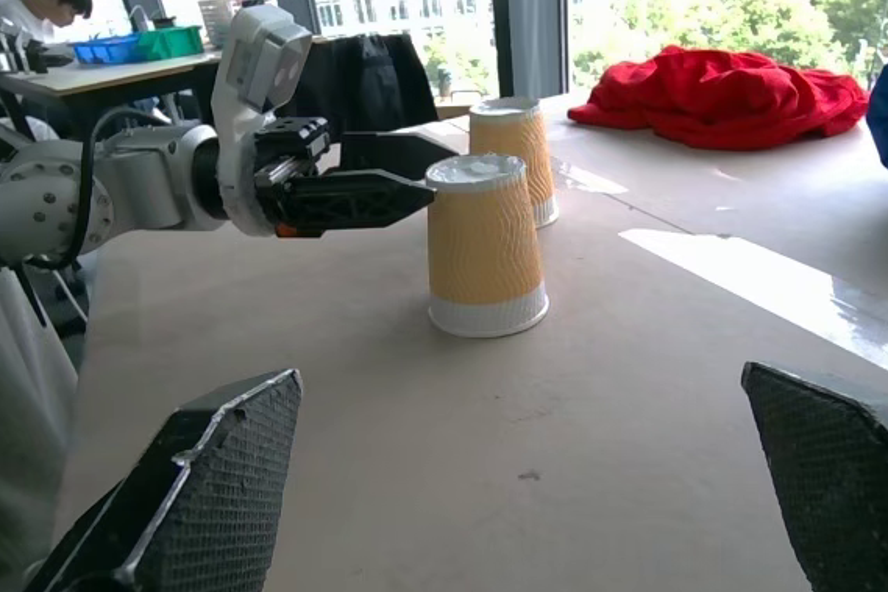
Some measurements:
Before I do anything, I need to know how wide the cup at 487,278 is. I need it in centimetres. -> 6.0 cm
